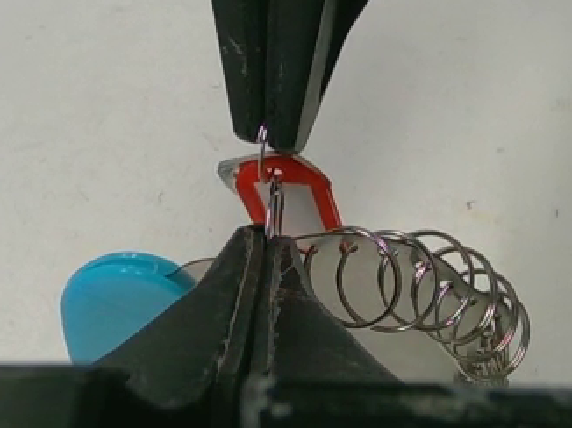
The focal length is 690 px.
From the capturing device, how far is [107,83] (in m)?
0.57

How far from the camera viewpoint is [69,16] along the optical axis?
65.0 centimetres

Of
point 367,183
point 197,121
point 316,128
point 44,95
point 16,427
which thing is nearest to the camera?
point 16,427

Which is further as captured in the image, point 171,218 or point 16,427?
point 171,218

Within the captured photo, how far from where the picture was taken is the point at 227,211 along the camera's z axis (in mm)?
463

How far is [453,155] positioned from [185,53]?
25.1cm

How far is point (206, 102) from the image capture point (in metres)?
0.53

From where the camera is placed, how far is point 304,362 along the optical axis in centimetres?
8.2

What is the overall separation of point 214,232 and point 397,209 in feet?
0.39

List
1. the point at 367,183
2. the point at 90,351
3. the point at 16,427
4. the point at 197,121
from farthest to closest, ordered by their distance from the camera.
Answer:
the point at 197,121, the point at 367,183, the point at 90,351, the point at 16,427

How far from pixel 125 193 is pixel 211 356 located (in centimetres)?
42.7

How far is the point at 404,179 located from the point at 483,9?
0.17 metres

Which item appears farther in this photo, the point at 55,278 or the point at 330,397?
the point at 55,278

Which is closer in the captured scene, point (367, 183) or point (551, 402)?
point (551, 402)

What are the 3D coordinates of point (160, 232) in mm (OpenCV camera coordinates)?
(-84, 12, 466)

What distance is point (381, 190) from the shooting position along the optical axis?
17.45 inches

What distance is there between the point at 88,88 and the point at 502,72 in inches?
13.12

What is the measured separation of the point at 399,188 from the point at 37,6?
438 mm

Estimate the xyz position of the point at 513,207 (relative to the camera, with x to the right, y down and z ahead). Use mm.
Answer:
(137, -4, 414)

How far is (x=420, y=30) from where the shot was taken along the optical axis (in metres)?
0.52

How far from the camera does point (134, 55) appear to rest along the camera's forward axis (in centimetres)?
58.8

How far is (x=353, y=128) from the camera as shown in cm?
48.0

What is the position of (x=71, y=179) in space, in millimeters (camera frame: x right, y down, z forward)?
(-161, -26, 516)
